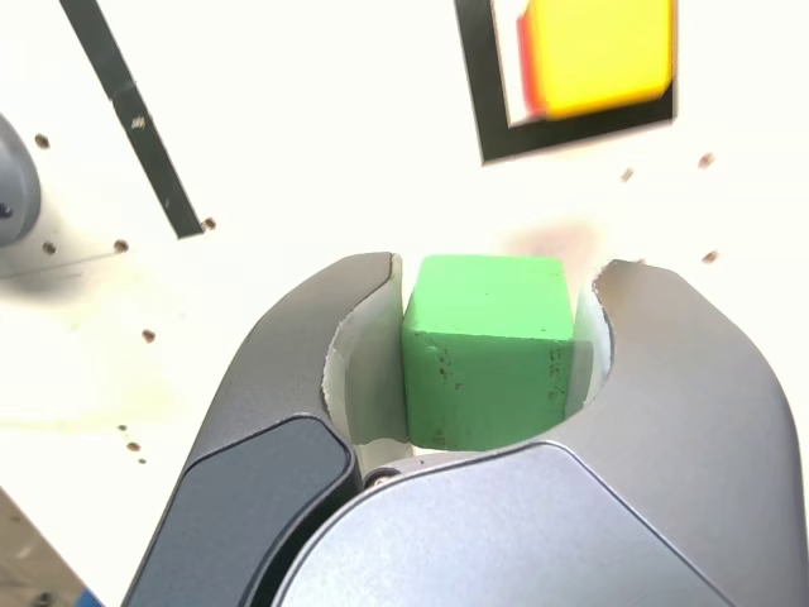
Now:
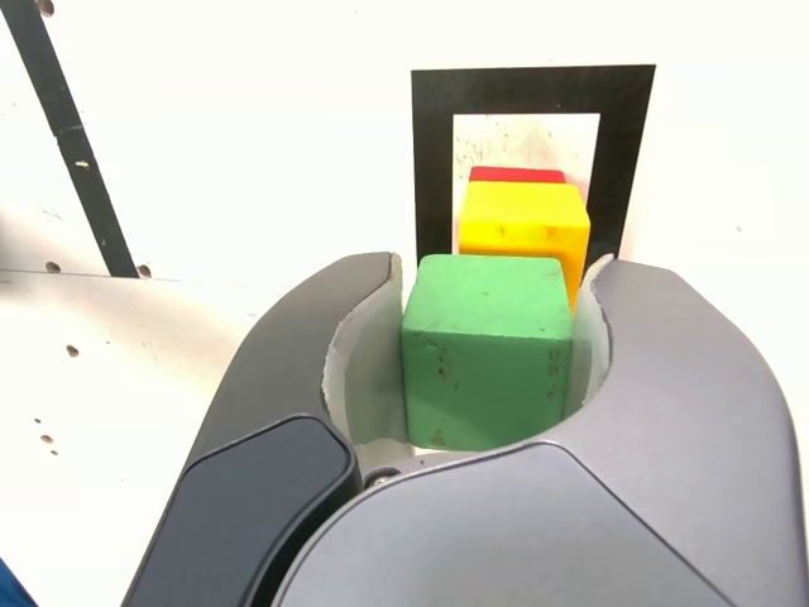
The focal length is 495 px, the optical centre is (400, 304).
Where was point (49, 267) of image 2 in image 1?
[117, 246]
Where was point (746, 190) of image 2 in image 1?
out of view
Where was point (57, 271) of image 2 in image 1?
[125, 249]
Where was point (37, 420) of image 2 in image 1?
[120, 426]
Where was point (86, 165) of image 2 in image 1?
[142, 124]
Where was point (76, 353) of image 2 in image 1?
[152, 337]
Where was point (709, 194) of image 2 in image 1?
out of view
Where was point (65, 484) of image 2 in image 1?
[155, 496]
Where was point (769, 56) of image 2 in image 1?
out of view
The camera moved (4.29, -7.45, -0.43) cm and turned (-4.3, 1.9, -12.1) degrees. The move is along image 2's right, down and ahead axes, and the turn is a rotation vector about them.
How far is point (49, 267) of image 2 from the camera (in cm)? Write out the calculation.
Same point in image 1: (117, 246)
Lens distortion: small
Corrected for the turn = (117, 246) rotated by (4.3, -1.9, 12.1) degrees = (113, 144)
Disparity in y = 144 - 267 = -123 px
Pixels from centre = 144 - 304 = -160 px
Depth = (focal length * move down - pixels from centre * move ahead) / disparity = (495 * (-7.45) - (-160) * (-0.43)) / (-123) = (-3687.75 - 68.8) / (-123) = -3756.55 / (-123) = 30.5 cm
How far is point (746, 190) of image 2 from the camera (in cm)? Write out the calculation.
Same point in image 1: out of view, so can't triangulate
Depth by eye: about 20.9 cm
